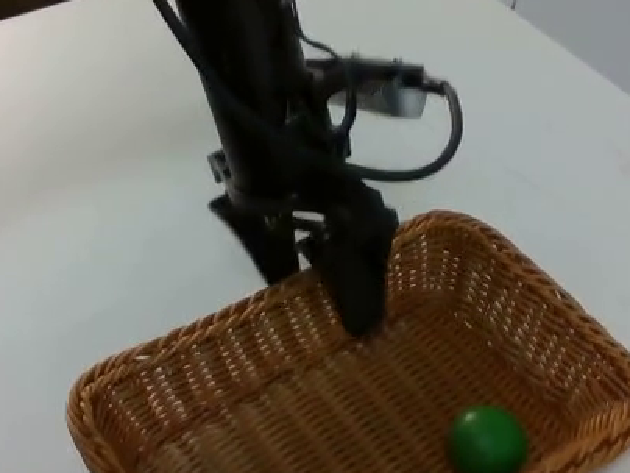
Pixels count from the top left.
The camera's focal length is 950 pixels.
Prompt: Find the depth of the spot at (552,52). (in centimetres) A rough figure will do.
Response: 90 centimetres

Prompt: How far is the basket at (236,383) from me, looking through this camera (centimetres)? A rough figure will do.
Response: 57 centimetres

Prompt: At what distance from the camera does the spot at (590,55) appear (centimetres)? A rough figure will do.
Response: 88 centimetres

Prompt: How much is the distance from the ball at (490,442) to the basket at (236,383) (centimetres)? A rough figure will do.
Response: 15 centimetres

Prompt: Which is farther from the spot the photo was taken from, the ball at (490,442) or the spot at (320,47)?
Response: The spot at (320,47)

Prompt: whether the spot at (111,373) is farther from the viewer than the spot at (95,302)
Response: No

